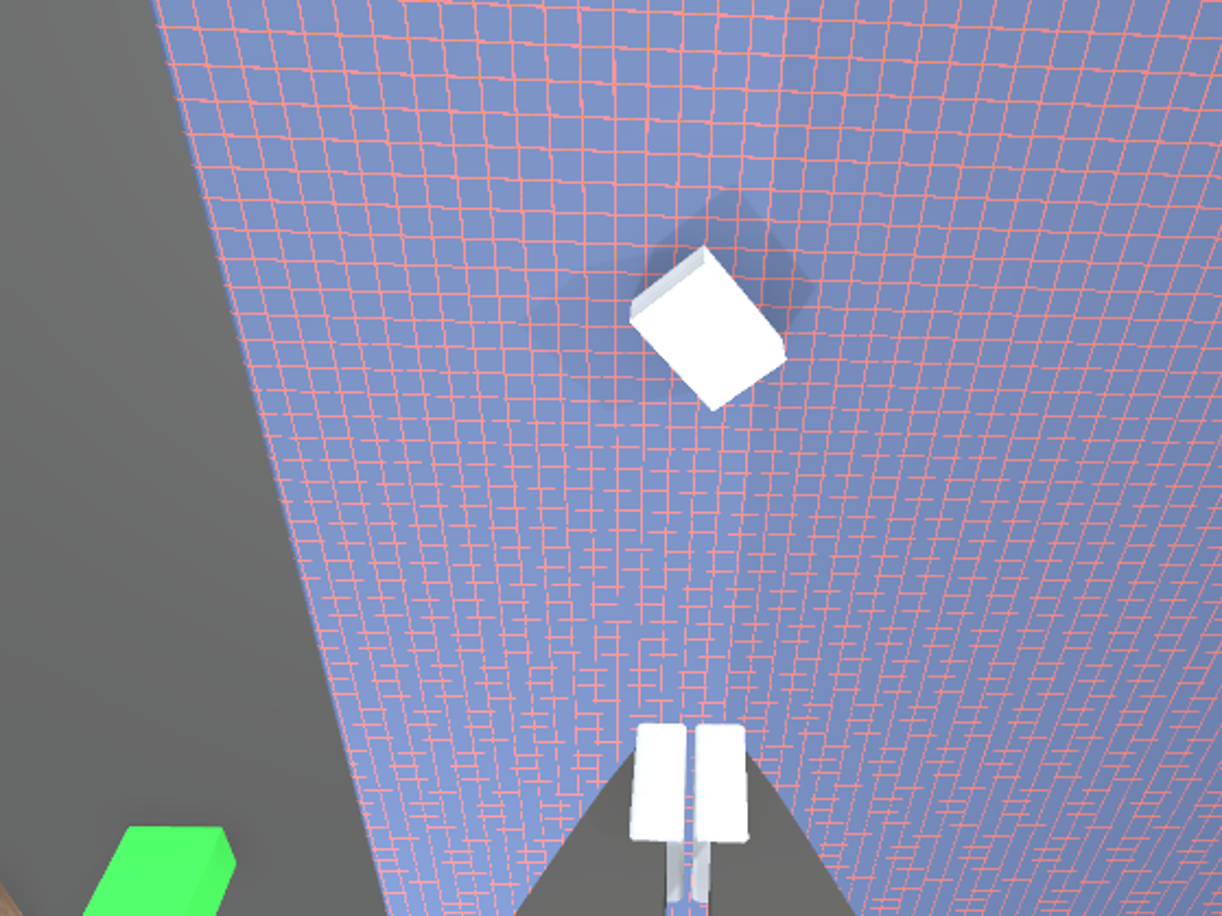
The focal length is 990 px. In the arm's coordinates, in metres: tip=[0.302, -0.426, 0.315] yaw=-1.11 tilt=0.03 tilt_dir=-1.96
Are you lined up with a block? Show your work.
Block: pixel (707, 329)
Spot straight below the gripper: (685, 134)
Offset right in the image ≈ 0.010 m
Offset up in the image ≈ -0.062 m
Image right, in the arm's axes = (cos(yaw), sin(yaw)) = (cos(-1.11), sin(-1.11)) = (0.445, -0.896)
Image up, in the arm's axes = (-sin(yaw), cos(yaw)) = (0.896, 0.445)
Move = offset right × image right + offset up × image up = 0.010 × (0.445, -0.896) + (-0.062) × (0.896, 0.445) = (-0.051, -0.037) m
New position = tip + move = (0.302, -0.426) + (-0.051, -0.037) = (0.251, -0.463) m
Distance to move = √((-0.051)² + (-0.037)²) = 0.063 m
Lined up (within 0.02 m)? 0.063 ≥ 0.02, so no
